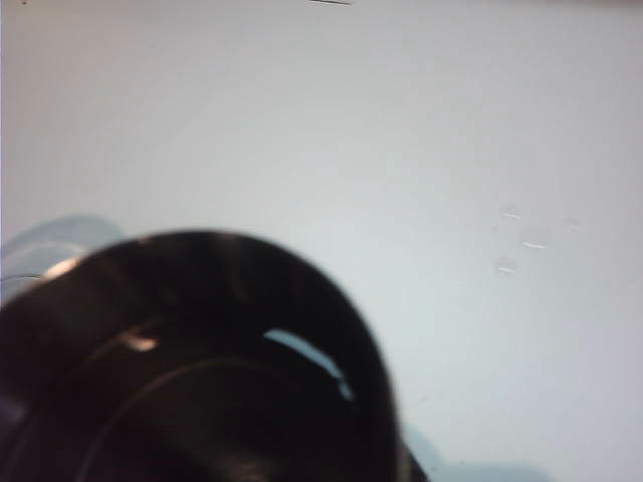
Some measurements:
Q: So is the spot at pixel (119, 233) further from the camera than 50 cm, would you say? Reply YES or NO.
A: NO.
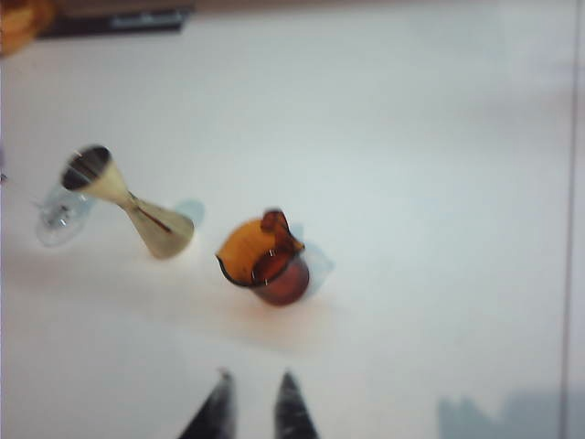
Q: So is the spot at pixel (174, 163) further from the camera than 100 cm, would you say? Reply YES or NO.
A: NO.
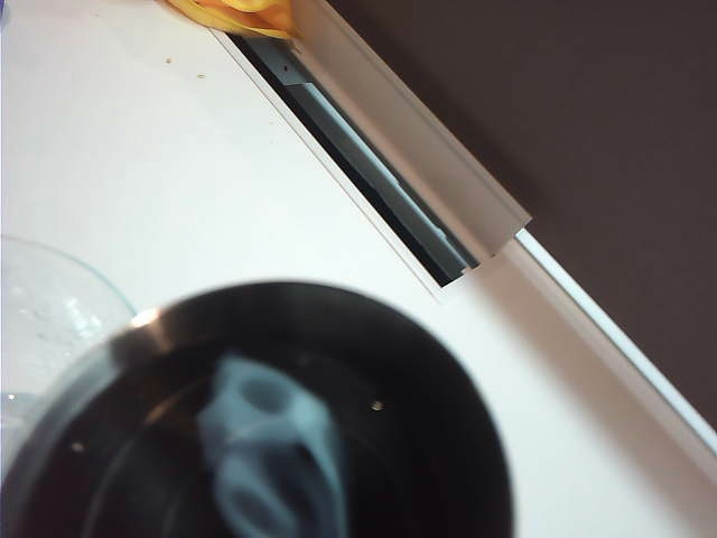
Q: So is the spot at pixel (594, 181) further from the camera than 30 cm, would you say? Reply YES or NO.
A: YES.
